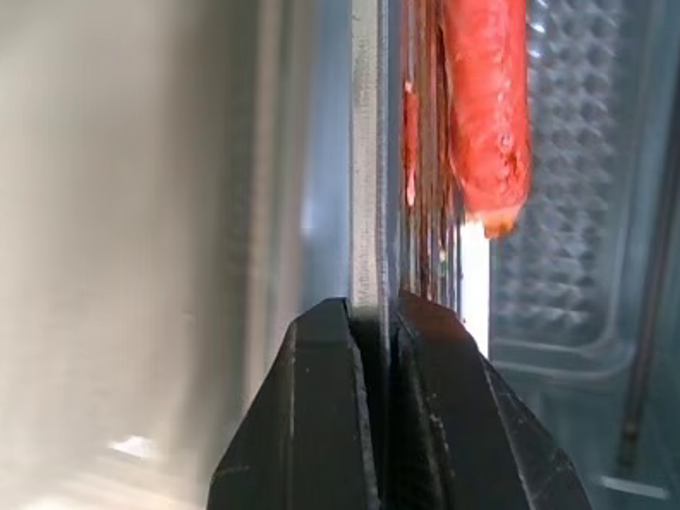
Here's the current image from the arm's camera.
The camera is separated from the spot at pixel (376, 285) by 8.1 centimetres.
The camera is separated from the spot at pixel (313, 478) by 6.0 centimetres.
The camera is separated from the spot at pixel (315, 461) by 6.2 centimetres.
The camera is separated from the spot at pixel (320, 449) by 6.3 centimetres.
The camera is separated from the spot at pixel (380, 275) by 8.1 centimetres.
The camera is separated from the spot at pixel (562, 474) by 6.3 centimetres.
